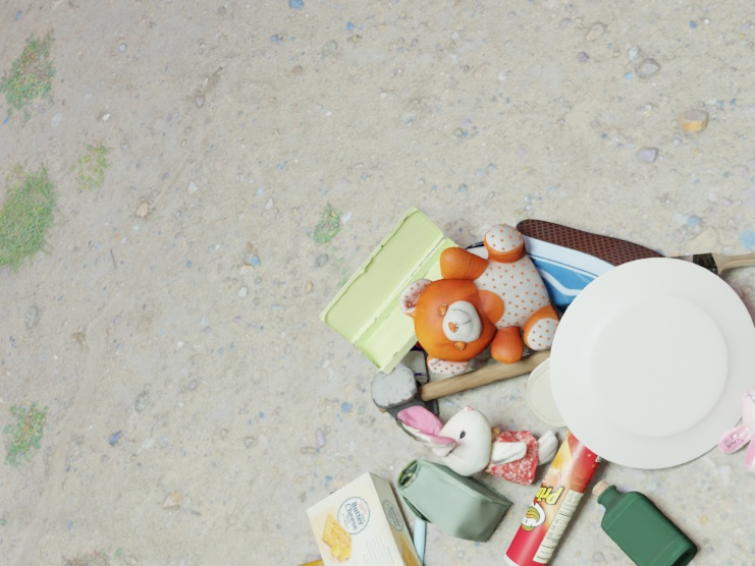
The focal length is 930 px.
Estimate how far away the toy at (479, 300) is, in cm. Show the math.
Edges: (415, 336), (542, 278)
Physical span: about 16.9 cm
Apparent span = sqrt((542 - 415)^2 + (336 - 278)^2) = 140 px
Distance from the camera = focal length * physical span / apparent span = 930 * 16.9 / 140 = 112.3 cm
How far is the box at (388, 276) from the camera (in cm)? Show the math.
Edges: (445, 237), (353, 346)
Physical span: about 18.1 cm
Apparent span = sqrt((445 - 353)^2 + (346 - 237)^2) = 143 px
Distance from the camera = focal length * physical span / apparent span = 930 * 18.1 / 143 = 117.7 cm
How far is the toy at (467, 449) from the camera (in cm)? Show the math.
Edges: (397, 413), (552, 459)
Physical span: about 19.4 cm
Apparent span = sqrt((552 - 397)^2 + (459 - 413)^2) = 162 px
Distance from the camera = focal length * physical span / apparent span = 930 * 19.4 / 162 = 111.4 cm
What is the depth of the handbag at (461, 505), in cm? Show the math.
Edges: (400, 471), (498, 526)
Physical span: about 13.6 cm
Apparent span = sqrt((498 - 400)^2 + (526 - 471)^2) = 112 px
Distance from the camera = focal length * physical span / apparent span = 930 * 13.6 / 112 = 112.9 cm
